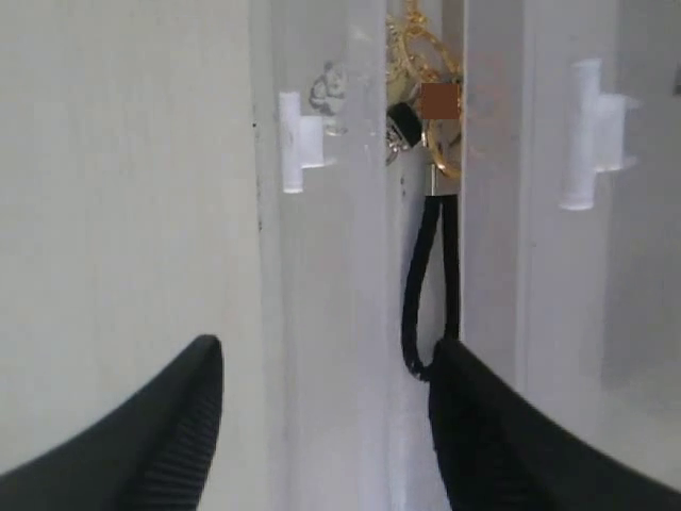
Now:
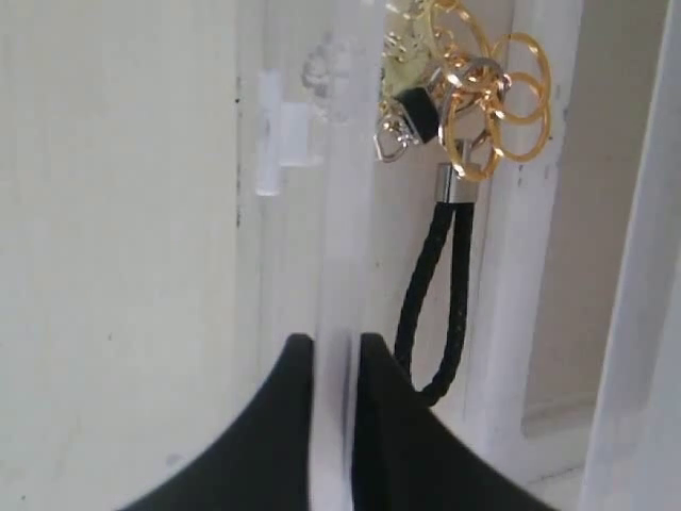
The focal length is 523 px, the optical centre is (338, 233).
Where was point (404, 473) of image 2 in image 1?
on the gripper
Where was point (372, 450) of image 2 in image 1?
on the gripper
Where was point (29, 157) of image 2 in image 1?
out of view
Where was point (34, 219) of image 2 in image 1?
out of view
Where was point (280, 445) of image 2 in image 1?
on the gripper
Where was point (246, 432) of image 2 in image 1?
on the gripper
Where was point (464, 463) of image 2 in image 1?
on the gripper
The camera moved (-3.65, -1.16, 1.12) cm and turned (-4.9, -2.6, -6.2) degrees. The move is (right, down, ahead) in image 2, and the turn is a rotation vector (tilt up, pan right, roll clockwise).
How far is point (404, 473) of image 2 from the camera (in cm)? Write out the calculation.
In image 1: it moves with the camera, so can't triangulate
Depth by eye ≈ 6.8 cm
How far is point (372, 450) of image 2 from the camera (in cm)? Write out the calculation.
In image 1: it moves with the camera, so can't triangulate
Depth by eye ≈ 7.7 cm
